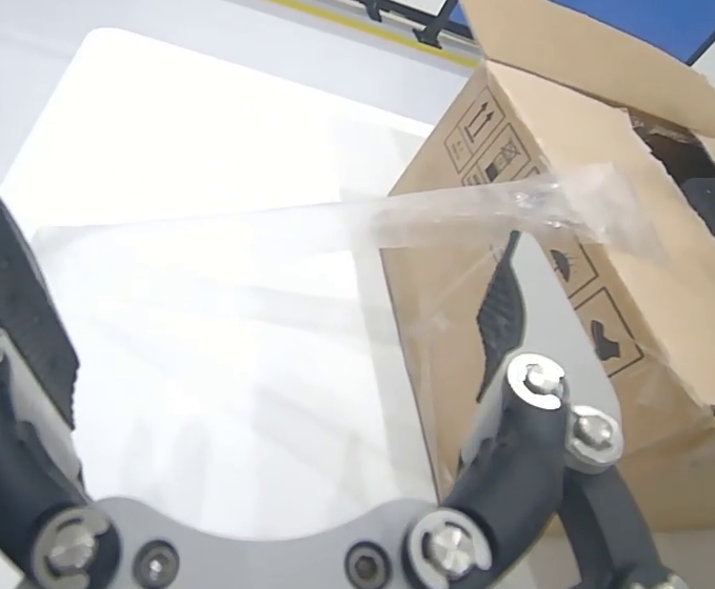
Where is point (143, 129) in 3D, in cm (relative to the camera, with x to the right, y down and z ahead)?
(-17.1, -13.2, 37.4)

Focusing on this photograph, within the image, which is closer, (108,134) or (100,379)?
(100,379)

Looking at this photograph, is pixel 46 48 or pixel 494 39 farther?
pixel 46 48

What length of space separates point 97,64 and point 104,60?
1.0cm

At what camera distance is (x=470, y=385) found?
0.296 m

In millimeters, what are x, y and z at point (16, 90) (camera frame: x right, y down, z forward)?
(-906, -535, 1142)

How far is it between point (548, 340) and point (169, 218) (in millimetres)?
295

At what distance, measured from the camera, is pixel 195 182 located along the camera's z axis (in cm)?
36.8

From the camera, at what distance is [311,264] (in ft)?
1.230

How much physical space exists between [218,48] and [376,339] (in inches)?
65.84

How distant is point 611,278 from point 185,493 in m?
0.217

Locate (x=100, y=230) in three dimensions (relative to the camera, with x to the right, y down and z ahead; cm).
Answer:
(-16.6, -3.9, 30.5)

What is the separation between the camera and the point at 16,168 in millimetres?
298

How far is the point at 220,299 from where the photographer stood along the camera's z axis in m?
0.323

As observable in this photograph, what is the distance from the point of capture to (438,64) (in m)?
2.360

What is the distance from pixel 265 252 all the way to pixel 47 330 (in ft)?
0.889

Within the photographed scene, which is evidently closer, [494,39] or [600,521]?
[600,521]

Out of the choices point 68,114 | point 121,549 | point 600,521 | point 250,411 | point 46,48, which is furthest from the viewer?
point 46,48

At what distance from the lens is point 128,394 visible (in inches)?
10.36

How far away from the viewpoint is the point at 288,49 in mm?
1871

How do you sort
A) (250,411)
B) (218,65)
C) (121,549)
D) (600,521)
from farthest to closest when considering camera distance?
1. (218,65)
2. (250,411)
3. (600,521)
4. (121,549)

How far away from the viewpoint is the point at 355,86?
1.921 m

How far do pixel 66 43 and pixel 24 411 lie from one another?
170.2 centimetres
